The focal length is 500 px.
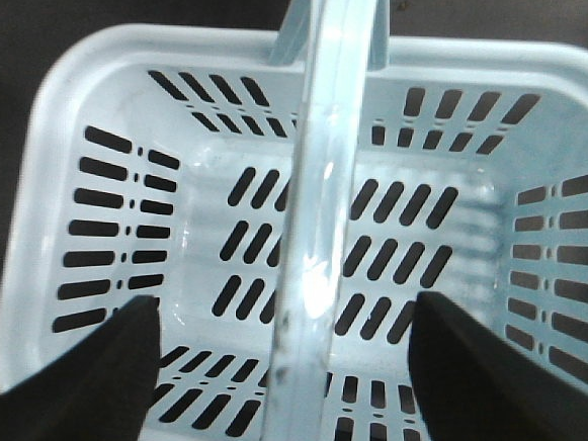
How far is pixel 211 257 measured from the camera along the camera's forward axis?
38.0 centimetres

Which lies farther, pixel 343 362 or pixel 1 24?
pixel 1 24

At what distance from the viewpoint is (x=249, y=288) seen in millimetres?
375

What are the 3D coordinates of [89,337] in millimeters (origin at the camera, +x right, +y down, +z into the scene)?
(-38, 22, 94)

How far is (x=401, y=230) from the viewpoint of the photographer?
1.159ft

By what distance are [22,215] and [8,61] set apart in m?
0.254

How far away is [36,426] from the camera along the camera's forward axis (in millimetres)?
66

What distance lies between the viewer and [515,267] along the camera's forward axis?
315mm

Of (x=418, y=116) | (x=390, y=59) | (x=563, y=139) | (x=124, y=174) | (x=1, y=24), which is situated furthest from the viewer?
(x=1, y=24)

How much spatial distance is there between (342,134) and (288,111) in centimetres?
18.0

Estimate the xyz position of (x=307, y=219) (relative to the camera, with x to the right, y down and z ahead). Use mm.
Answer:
(3, 0, 113)

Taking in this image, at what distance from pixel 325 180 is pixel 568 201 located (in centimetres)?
19.2

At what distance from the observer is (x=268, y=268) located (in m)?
0.372

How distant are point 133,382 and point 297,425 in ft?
0.123

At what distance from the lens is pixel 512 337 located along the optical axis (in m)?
0.307

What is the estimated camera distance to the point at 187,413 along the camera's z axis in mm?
257

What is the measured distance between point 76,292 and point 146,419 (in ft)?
0.668

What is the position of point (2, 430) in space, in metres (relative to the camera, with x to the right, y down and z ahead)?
(-0.037, 0.027, 0.065)

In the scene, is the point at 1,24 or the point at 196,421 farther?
the point at 1,24

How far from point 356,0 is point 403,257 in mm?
258

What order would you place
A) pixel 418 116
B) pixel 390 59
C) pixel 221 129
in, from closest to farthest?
pixel 390 59 < pixel 418 116 < pixel 221 129

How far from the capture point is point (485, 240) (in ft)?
1.122

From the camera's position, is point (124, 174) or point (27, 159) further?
point (124, 174)
